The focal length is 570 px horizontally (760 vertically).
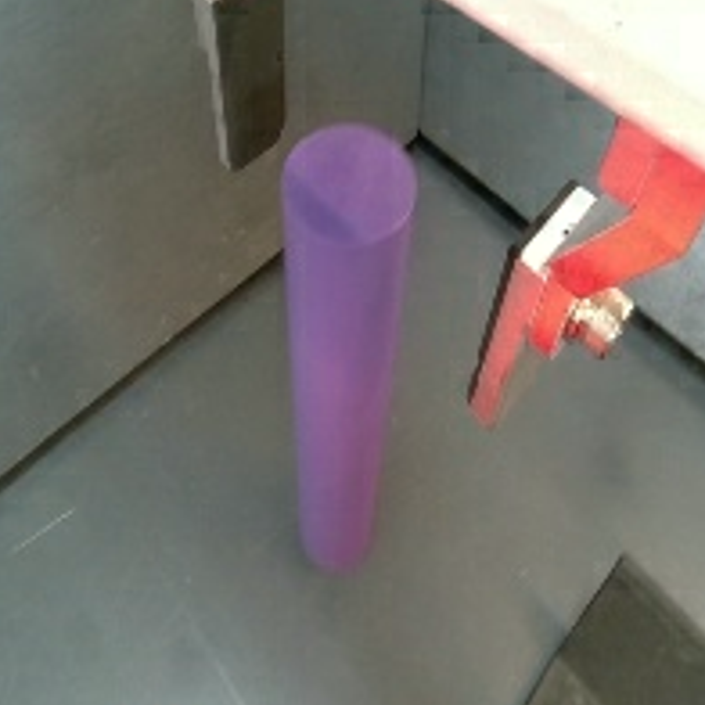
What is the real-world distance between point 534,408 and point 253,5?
21.5 centimetres

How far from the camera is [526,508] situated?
263 millimetres

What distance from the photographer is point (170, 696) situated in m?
0.217

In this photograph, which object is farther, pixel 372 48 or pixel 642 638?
pixel 372 48

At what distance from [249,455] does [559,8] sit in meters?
0.224

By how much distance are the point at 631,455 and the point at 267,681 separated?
18.9 centimetres

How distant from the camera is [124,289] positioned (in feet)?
0.898

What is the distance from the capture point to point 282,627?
9.13 inches

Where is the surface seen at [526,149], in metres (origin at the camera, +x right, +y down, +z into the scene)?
(0.103, -0.091, 0.341)

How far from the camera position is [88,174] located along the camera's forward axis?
0.862ft

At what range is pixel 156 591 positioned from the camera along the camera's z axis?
0.236 meters

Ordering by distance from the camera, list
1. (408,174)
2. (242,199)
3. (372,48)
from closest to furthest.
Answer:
(408,174) → (242,199) → (372,48)

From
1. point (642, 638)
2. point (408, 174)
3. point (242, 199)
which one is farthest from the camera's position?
point (242, 199)

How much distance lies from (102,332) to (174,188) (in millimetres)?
66

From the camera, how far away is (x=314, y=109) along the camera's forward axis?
32.3 centimetres

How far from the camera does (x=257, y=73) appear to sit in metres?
0.132

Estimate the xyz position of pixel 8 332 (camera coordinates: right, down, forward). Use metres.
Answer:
(-0.156, -0.007, 0.247)

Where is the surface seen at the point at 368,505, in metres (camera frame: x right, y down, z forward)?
(0.006, 0.044, 0.215)

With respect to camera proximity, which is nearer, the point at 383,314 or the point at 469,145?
the point at 383,314

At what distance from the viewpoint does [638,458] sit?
0.279 meters

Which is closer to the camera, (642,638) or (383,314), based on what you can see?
(383,314)

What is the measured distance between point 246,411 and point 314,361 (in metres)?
0.134
